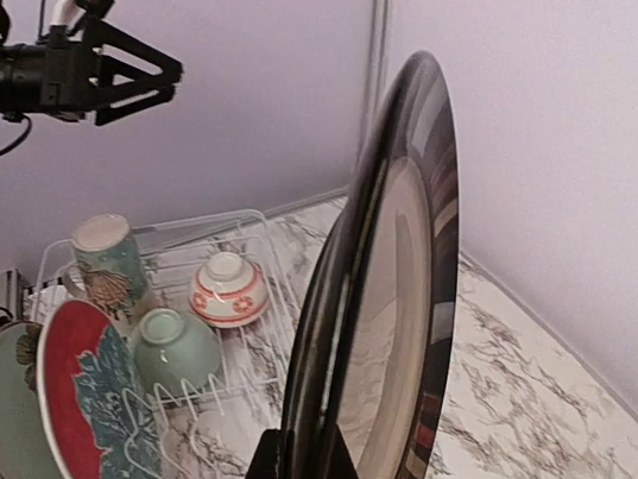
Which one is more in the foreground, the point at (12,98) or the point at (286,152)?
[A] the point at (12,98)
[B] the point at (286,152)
A
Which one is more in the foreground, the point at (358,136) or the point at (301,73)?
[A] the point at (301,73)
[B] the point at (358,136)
A
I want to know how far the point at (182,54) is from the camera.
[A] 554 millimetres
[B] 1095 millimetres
A
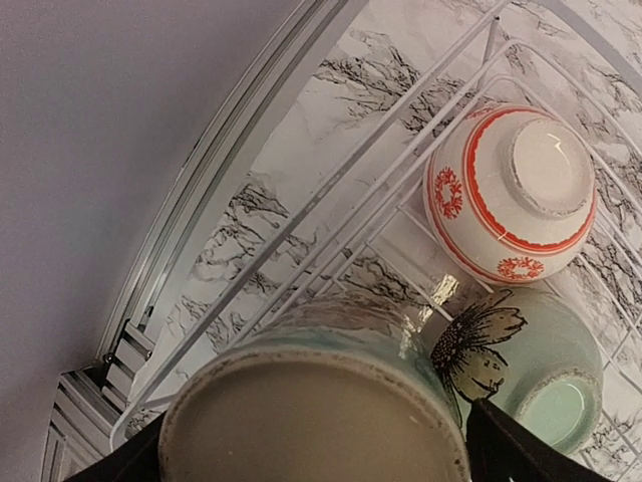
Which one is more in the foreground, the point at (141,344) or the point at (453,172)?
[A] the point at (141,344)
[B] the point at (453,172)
B
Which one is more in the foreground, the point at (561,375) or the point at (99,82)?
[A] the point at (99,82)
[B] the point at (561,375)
B
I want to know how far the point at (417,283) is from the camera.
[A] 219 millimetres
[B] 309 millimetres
A
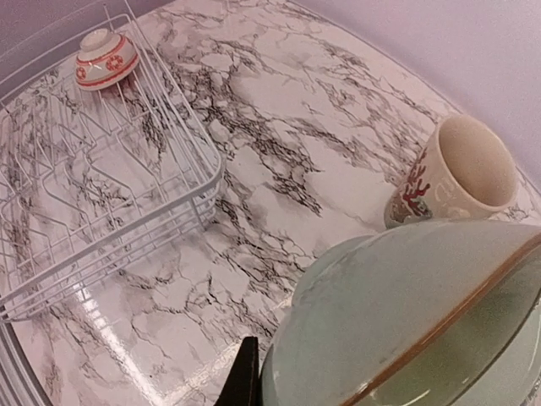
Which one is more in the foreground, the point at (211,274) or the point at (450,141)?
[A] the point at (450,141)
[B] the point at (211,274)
A
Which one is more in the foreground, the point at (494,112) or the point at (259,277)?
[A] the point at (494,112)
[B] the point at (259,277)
B
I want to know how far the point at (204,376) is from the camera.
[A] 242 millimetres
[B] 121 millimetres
A
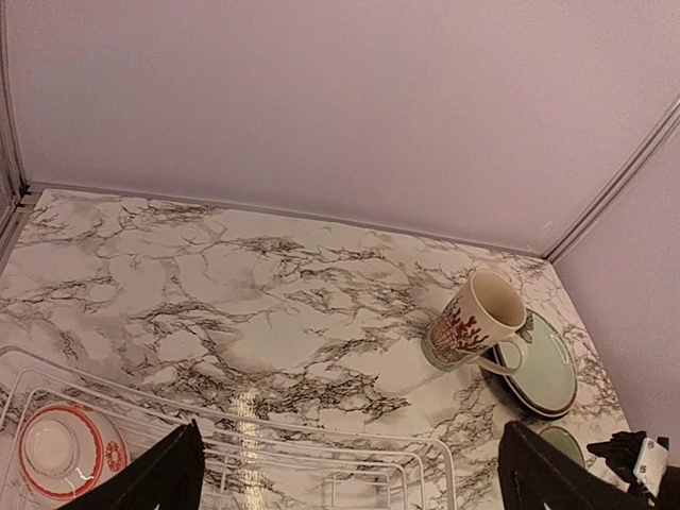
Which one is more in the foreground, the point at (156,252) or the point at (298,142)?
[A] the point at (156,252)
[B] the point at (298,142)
A
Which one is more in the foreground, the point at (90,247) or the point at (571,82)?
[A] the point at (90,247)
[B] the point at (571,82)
A
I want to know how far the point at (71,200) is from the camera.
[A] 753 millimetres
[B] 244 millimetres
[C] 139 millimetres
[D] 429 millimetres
D
